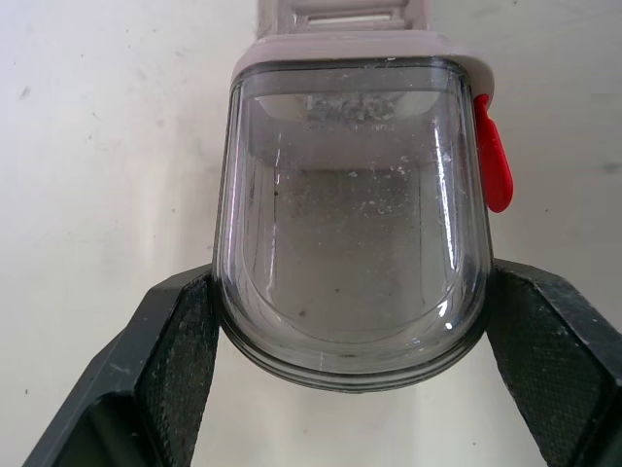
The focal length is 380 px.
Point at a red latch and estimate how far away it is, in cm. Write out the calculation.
Position in the image: (496, 167)
Opposite edges: (486, 94), (501, 211)
Span in the image = √((501 − 486)² + (211 − 94)²) = 118 px
True span ≈ 3.3 cm
Depth = focal length × true span ÷ span in the image = 380 × 3.3 ÷ 118 = 10.6 cm
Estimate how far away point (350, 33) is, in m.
0.098
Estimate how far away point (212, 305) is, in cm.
9.2
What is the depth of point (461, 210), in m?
0.088
